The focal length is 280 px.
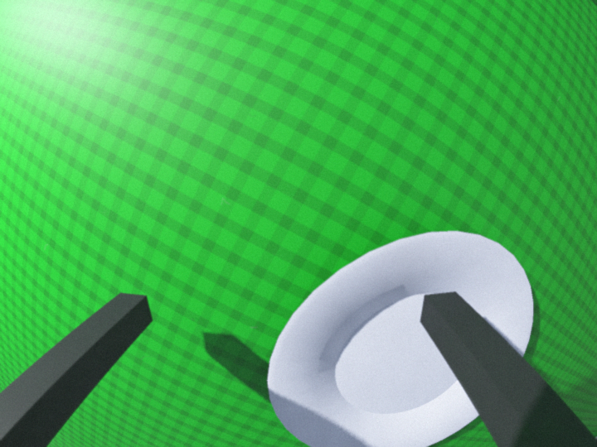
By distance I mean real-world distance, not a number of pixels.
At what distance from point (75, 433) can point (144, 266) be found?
0.216m

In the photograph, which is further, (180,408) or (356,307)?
(180,408)

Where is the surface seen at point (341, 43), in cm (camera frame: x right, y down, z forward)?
(1.8, -7.4, 9.9)

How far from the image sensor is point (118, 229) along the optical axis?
113 millimetres

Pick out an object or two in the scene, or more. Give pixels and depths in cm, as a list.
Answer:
- plate (381, 348): 12.0 cm

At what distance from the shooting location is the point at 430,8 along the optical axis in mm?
95

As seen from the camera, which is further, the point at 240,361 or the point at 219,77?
the point at 240,361

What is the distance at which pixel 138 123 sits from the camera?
10.4cm

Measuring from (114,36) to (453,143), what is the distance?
16.6 cm

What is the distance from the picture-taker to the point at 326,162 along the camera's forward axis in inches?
4.28

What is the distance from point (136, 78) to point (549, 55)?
0.718 ft

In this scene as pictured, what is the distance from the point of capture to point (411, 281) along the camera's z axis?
0.108 meters

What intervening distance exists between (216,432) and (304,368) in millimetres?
88

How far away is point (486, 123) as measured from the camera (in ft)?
0.345

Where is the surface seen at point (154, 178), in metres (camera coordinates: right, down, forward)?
(-0.061, -0.019, 0.109)

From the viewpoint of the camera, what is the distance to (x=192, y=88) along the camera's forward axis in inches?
4.01

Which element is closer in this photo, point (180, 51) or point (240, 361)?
point (180, 51)

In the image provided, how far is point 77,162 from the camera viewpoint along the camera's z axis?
106mm
